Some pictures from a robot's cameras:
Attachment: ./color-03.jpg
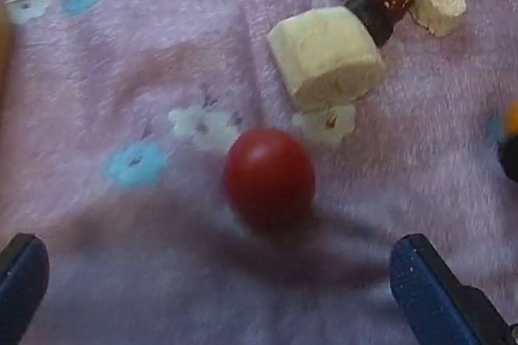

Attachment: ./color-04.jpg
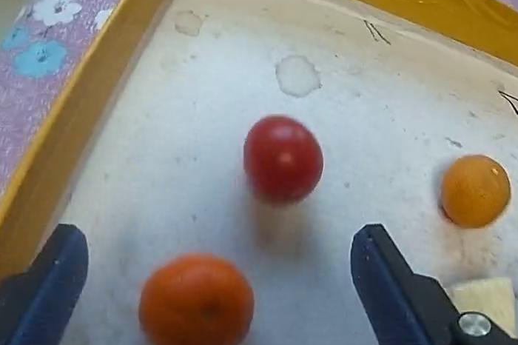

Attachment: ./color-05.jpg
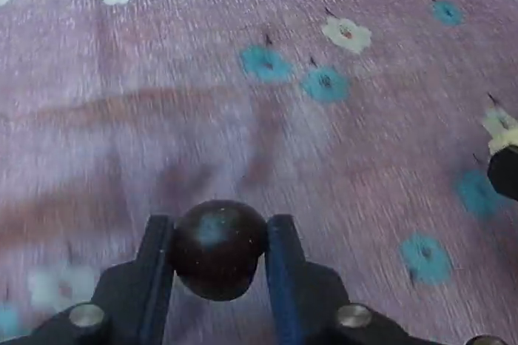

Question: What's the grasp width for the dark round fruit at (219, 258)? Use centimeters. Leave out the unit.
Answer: 2.4

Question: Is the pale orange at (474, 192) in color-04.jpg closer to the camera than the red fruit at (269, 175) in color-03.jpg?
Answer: no

